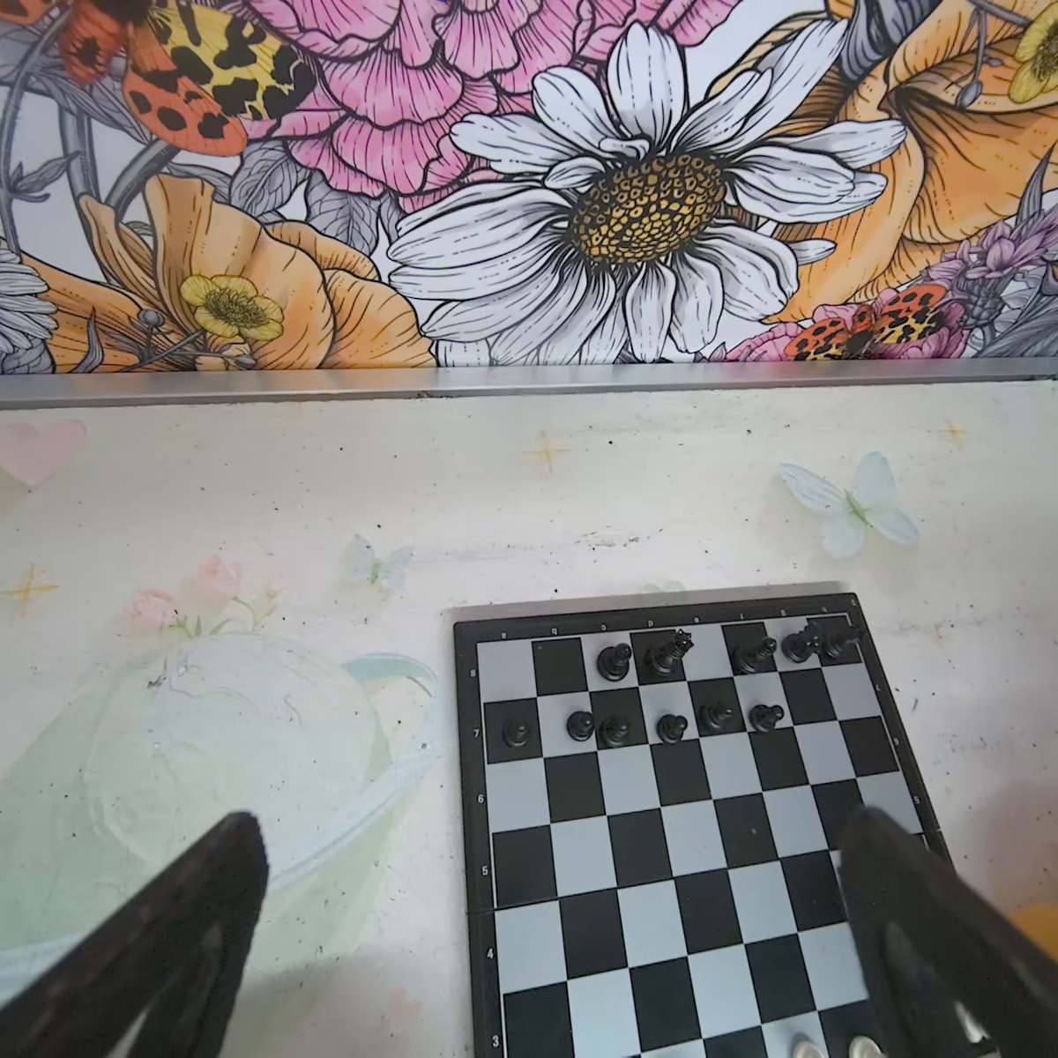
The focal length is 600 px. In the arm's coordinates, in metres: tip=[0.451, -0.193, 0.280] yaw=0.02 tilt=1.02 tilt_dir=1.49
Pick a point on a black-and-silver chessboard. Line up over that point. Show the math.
Black-and-silver chessboard: pixel (658, 927)
Spot straight below the gripper: (471, 884)
Offset right in the image: about 0.098 m
Offset up in the image: about -0.019 m
Image right, in the arm's axes = (cos(yaw), sin(yaw)) = (cos(0.02), sin(0.02)) = (1.000, 0.020)
Image up, in the arm's axes = (-sin(yaw), cos(yaw)) = (-0.020, 1.000)
Move = offset right * image right + offset up * image up = 0.098 * (1.000, 0.020) + (-0.019) * (-0.020, 1.000) = (0.098, -0.017) m
Target = tip + move = (0.451, -0.193) + (0.098, -0.017) = (0.549, -0.210) m
Distance to move = sqrt(0.098^2 + (-0.017)^2) = 0.099 m
Already lined up (within 0.02 m)? 0.099 >= 0.02, so no
